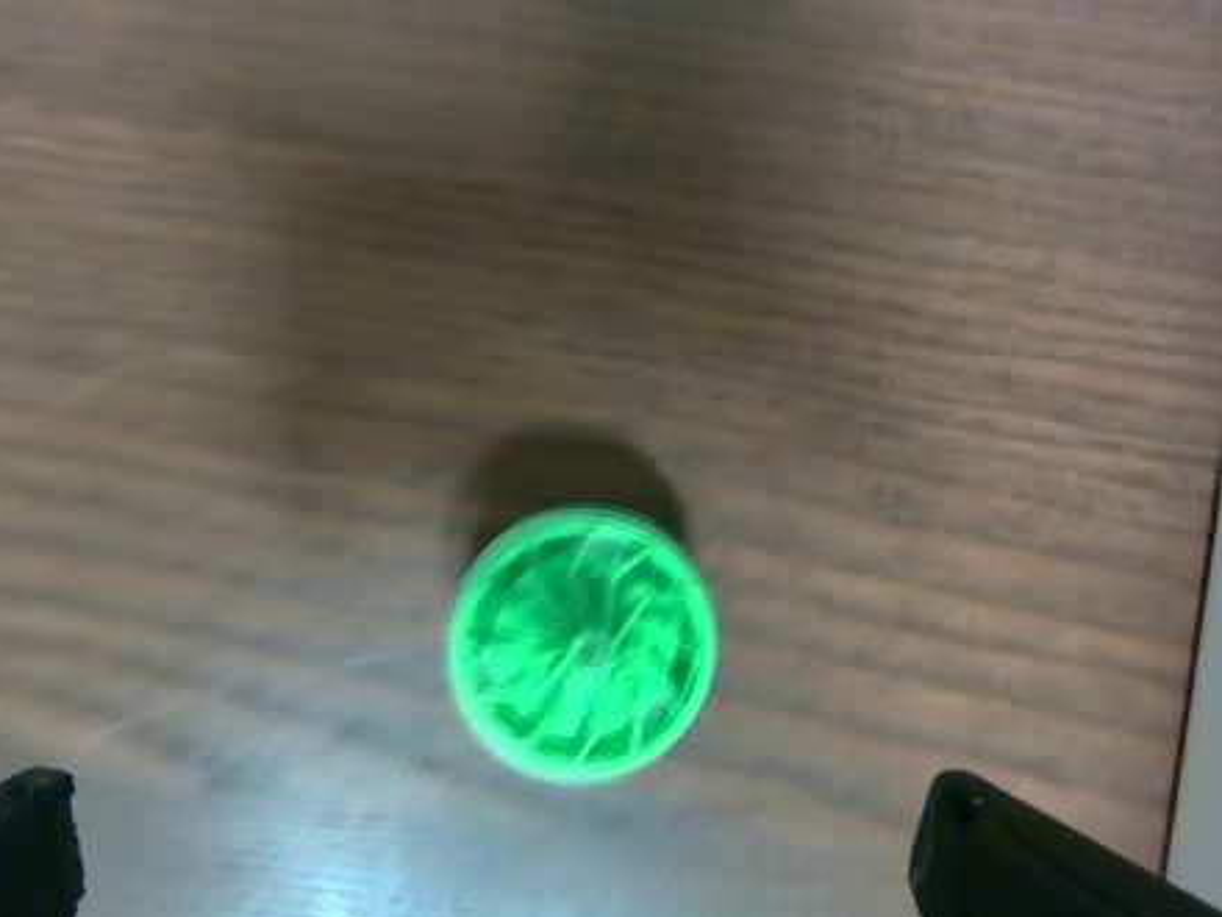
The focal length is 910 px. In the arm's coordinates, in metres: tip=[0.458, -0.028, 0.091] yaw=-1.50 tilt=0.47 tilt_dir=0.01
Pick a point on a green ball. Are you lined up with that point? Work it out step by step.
Green ball: at (584, 626)
Spot straight below the gripper: (467, 685)
Offset right in the picture ~ 0.022 m
Offset up in the picture ~ 0.011 m
Picture right, in the arm's axes = (cos(yaw), sin(yaw)) = (cos(-1.50), sin(-1.50)) = (0.071, -0.997)
Picture up, in the arm's axes = (-sin(yaw), cos(yaw)) = (0.997, 0.071)
Move = offset right * picture right + offset up * picture up = 0.022 * (0.071, -0.997) + 0.011 * (0.997, 0.071) = (0.013, -0.021) m
New position = tip + move = (0.458, -0.028) + (0.013, -0.021) = (0.471, -0.049) m
Distance to move = sqrt(0.013**2 + (-0.021)**2) = 0.025 m
Lined up (within 0.02 m)? 0.025 >= 0.02, so no
